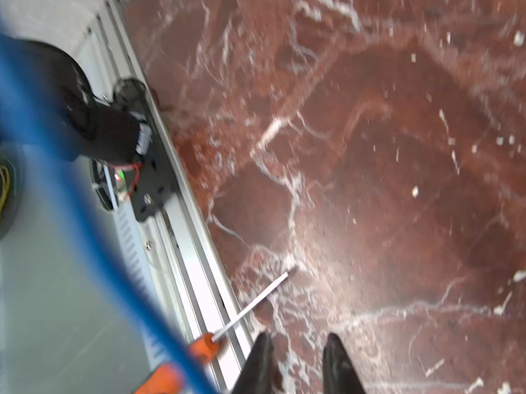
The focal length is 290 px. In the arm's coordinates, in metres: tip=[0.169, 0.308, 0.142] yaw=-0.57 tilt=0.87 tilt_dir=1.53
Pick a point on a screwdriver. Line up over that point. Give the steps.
Screwdriver: pixel (156, 392)
Going straight down, the gripper lands at: (386, 298)
Offset right in the image ≈ -0.195 m
Offset up in the image ≈ -0.077 m
Image right, in the arm's axes = (cos(yaw), sin(yaw)) = (cos(-0.57), sin(-0.57)) = (0.842, -0.540)
Image up, in the arm's axes = (-sin(yaw), cos(yaw)) = (0.540, 0.842)
Move = offset right × image right + offset up × image up = -0.195 × (0.842, -0.540) + (-0.077) × (0.540, 0.842) = (-0.206, 0.040) m
Target = tip + move = (0.169, 0.308) + (-0.206, 0.040) = (-0.037, 0.348) m
Length of the move = √((-0.206)² + 0.040²) = 0.210 m
Already lined up (within 0.02 m)? 0.210 ≥ 0.02, so no
